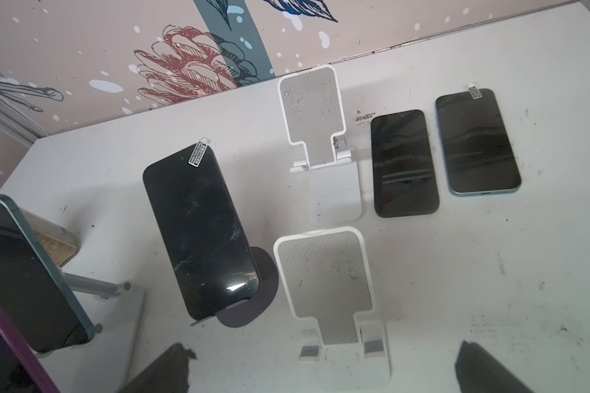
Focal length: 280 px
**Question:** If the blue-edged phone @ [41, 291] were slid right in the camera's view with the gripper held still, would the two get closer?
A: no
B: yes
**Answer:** B

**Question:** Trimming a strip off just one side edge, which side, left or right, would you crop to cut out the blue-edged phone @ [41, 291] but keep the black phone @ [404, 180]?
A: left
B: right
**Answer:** A

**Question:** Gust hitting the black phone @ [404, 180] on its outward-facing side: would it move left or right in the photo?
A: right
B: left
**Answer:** B

